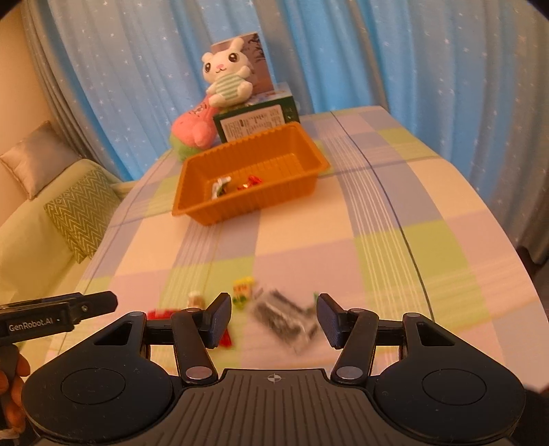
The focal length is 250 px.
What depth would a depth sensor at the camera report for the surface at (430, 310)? 0.244 m
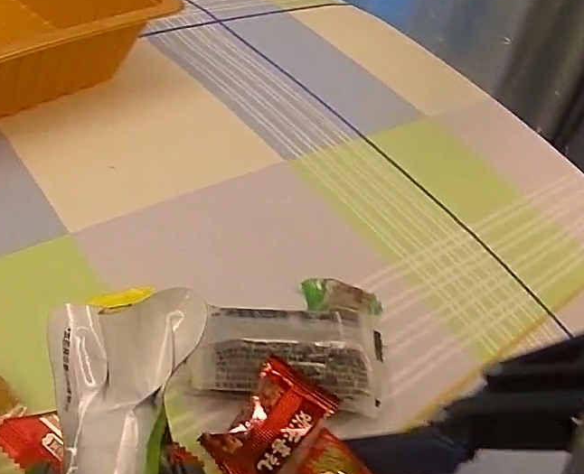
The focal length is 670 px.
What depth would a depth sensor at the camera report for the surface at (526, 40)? 1.254 m
